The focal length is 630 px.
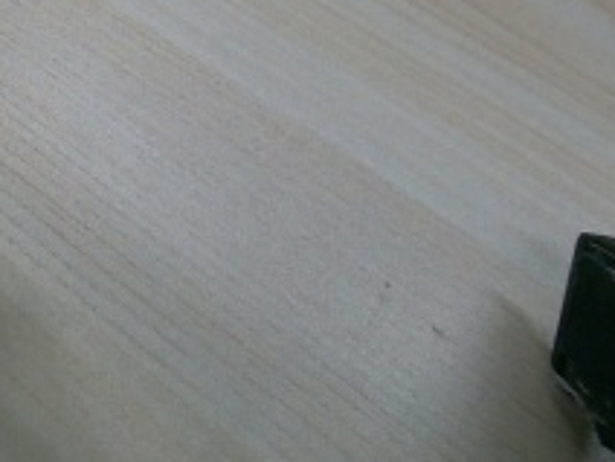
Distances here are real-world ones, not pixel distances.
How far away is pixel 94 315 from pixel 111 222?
0.020 metres

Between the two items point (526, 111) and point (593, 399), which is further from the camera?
point (526, 111)

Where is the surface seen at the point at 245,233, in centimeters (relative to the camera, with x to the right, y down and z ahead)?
(-1.3, 0.1, 13.1)

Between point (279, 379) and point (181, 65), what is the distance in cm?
7.5

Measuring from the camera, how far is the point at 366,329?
0.417 feet

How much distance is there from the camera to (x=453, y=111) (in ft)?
0.491

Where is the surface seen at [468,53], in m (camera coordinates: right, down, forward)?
(0.037, -0.042, 0.157)

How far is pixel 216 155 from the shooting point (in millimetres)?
137

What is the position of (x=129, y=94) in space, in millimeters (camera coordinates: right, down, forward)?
(-41, -31, 140)

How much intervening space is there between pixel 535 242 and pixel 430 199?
0.073 ft

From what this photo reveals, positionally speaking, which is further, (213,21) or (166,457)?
(213,21)

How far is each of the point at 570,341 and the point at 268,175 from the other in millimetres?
66

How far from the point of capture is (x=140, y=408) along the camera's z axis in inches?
4.51

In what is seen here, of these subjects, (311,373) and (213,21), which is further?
(213,21)

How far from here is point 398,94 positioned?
0.150 metres

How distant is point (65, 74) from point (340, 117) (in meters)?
0.064

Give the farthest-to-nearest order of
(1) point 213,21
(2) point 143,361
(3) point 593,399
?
(1) point 213,21, (2) point 143,361, (3) point 593,399

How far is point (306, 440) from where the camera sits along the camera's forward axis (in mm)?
117

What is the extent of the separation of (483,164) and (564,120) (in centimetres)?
2.3

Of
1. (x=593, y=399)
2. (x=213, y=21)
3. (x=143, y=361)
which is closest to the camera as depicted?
(x=593, y=399)

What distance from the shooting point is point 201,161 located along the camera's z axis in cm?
13.5

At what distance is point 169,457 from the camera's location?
112 mm

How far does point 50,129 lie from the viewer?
133 mm
